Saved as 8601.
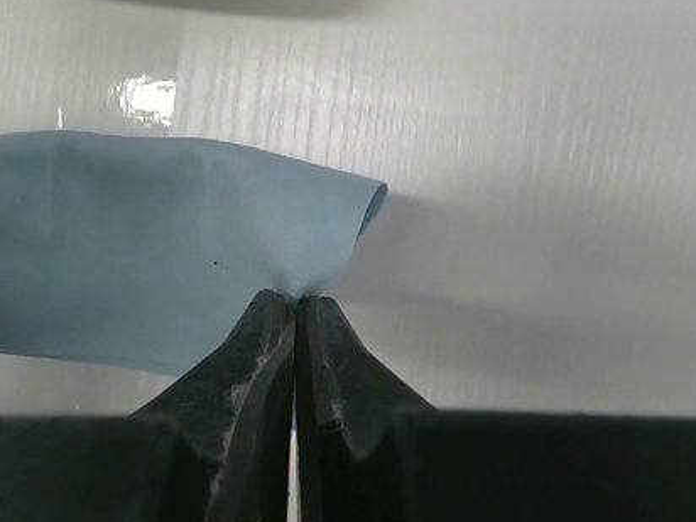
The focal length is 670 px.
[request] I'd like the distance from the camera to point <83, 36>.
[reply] 22.5 cm.
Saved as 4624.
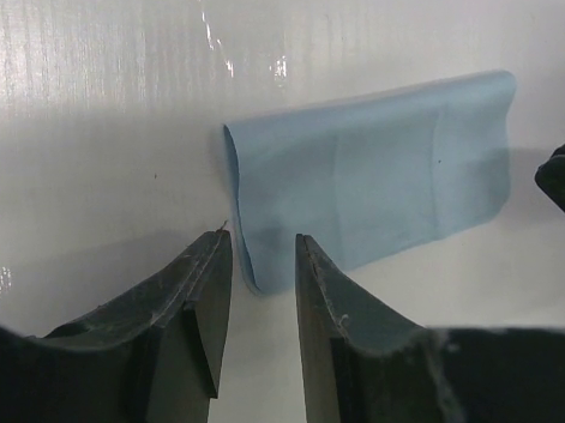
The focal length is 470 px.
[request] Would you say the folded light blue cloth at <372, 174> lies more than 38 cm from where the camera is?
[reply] Nope.
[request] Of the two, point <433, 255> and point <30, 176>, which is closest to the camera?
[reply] Point <30, 176>.
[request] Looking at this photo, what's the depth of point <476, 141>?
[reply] 21.2 cm.
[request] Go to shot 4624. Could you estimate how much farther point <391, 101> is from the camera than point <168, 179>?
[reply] 3.3 cm.
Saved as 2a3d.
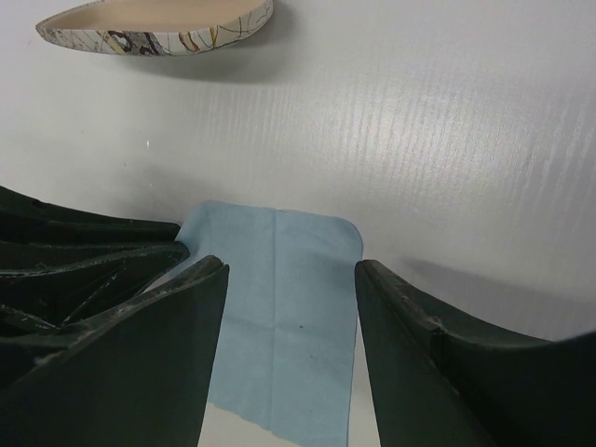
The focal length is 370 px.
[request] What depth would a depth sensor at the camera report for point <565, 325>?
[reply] 14.1 cm.
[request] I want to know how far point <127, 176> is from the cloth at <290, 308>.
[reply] 16.1 cm.
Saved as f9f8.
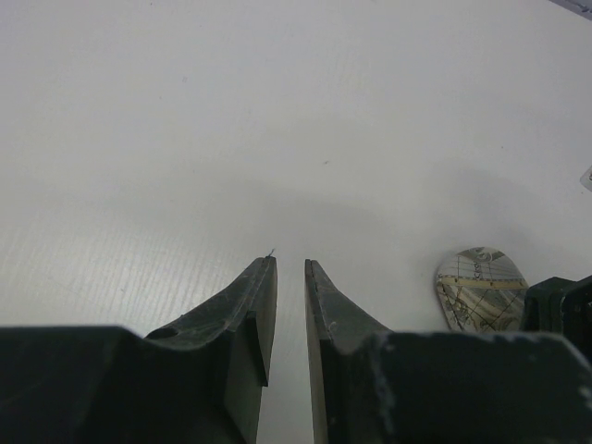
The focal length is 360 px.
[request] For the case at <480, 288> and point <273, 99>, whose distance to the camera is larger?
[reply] Point <273, 99>.
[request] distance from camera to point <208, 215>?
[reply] 24.2 cm.
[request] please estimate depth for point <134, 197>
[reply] 23.2 cm.
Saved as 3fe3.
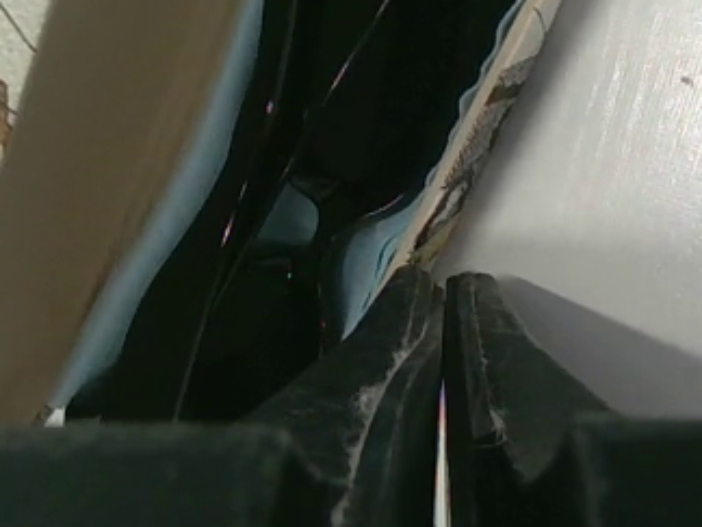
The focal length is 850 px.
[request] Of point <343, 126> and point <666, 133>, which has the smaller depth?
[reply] Point <666, 133>.
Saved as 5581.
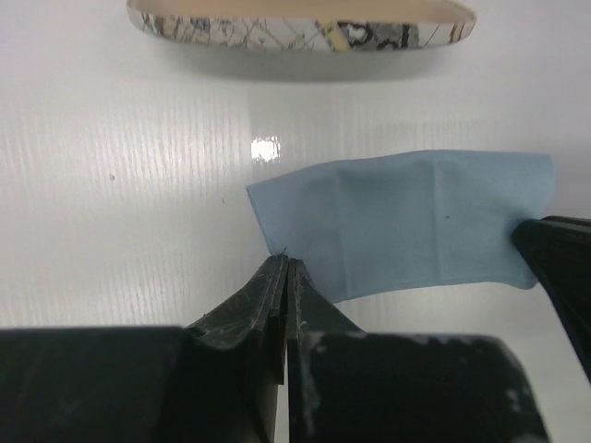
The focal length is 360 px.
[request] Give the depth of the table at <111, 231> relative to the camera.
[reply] 20.1 cm.
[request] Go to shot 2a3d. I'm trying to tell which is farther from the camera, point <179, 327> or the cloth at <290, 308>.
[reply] The cloth at <290, 308>.
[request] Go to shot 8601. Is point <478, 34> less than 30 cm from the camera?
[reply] Yep.
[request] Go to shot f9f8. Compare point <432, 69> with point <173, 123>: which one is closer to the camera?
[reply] Point <173, 123>.
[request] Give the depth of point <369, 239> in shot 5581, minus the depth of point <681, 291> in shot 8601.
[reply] -4.4 cm.
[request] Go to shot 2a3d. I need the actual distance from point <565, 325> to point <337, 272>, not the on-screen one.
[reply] 9.8 cm.
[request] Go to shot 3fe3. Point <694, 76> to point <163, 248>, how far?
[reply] 9.5 cm.
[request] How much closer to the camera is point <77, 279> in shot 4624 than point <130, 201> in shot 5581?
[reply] 5.6 cm.
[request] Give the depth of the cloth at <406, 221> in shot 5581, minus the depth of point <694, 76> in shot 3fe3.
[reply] 4.1 cm.
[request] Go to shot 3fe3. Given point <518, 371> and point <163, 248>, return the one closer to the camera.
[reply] Point <518, 371>.
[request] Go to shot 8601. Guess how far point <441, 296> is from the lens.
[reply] 21.8 cm.
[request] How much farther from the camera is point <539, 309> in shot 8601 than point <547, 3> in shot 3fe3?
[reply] 8.4 cm.
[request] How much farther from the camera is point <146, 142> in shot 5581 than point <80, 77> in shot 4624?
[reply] 6.3 cm.
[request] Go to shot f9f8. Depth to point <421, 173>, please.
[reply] 30.2 cm.
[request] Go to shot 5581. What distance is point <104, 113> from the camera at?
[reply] 19.3 cm.
